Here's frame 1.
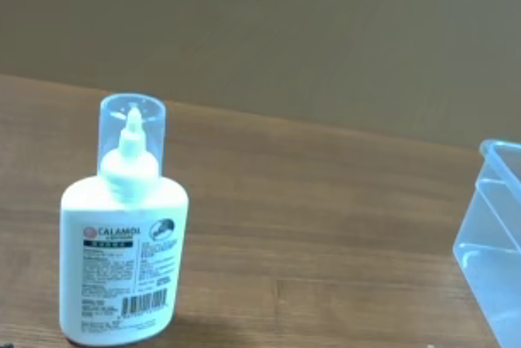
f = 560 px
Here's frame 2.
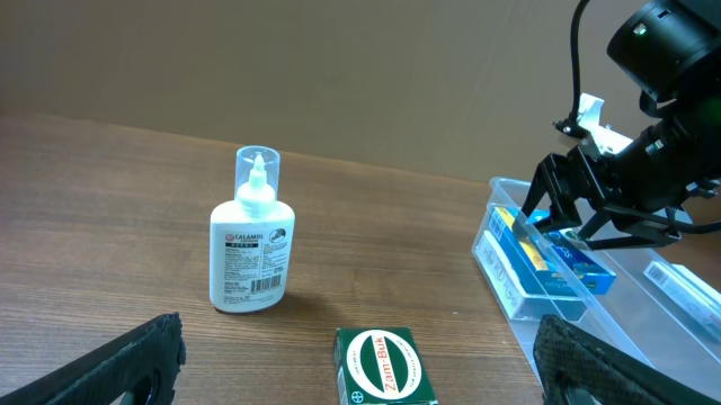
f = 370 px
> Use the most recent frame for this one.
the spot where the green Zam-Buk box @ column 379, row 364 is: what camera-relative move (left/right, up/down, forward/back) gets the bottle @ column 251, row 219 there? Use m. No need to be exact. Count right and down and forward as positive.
+0.09, +0.10, +0.00
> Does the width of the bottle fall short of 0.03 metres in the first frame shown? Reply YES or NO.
NO.
